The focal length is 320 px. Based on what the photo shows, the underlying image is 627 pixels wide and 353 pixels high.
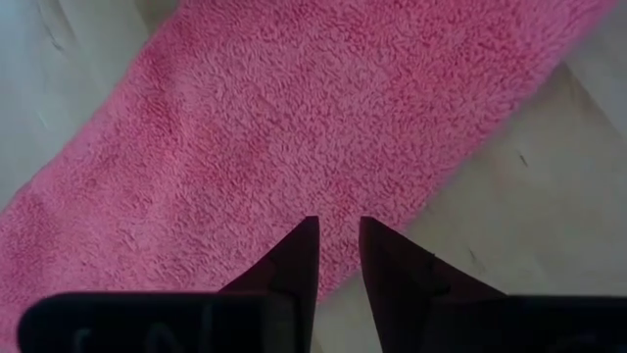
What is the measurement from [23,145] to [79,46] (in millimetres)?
67

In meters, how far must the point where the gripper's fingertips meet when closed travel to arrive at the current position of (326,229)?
0.029

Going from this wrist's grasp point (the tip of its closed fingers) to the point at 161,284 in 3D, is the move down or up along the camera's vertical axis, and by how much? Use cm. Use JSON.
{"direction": "down", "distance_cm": 2.7}

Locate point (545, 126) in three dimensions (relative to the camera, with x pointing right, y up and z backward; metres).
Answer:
(0.088, 0.020, -0.120)

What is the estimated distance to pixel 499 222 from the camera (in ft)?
0.402

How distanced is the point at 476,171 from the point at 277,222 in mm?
84

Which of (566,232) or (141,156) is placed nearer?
(566,232)

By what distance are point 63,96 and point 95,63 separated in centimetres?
2.8

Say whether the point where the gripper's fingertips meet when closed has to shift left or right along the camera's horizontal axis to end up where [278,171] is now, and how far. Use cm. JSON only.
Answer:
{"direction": "left", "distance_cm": 2.7}

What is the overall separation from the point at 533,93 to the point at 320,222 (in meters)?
0.099

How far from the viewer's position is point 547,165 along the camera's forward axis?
0.120m

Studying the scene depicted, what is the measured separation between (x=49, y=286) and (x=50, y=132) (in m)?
0.087

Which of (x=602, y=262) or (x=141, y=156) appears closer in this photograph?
(x=602, y=262)

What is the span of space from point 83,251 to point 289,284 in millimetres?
135

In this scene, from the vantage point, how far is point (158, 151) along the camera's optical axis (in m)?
0.153

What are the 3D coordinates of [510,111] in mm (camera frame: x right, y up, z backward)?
(76, 27, -123)

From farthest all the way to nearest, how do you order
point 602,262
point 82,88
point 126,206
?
point 82,88, point 126,206, point 602,262

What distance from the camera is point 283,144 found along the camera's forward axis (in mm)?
142

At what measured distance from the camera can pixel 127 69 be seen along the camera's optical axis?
16.7 centimetres

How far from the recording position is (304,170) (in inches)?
5.50

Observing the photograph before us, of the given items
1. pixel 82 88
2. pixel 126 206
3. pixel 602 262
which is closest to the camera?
pixel 602 262

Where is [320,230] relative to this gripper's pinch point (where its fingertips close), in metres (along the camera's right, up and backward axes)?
(-0.008, -0.003, -0.029)

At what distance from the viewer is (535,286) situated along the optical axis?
0.388 feet

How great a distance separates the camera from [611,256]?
0.113 meters

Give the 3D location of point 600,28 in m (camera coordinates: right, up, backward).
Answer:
(0.106, 0.056, -0.118)

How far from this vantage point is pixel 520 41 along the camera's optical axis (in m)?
0.123

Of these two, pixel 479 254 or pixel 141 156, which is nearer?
pixel 479 254
